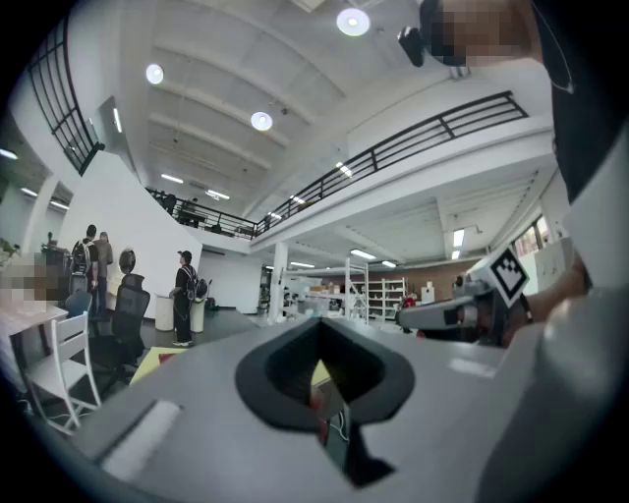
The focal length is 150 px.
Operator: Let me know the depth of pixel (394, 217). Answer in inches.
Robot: about 109.1 inches
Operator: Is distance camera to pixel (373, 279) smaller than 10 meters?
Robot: yes
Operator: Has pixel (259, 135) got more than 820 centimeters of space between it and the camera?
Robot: no
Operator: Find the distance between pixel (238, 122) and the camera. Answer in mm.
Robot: about 3859 millimeters
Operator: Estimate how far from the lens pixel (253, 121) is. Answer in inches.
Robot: about 112.7 inches
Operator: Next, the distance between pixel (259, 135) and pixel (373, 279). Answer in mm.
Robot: about 8156 millimeters
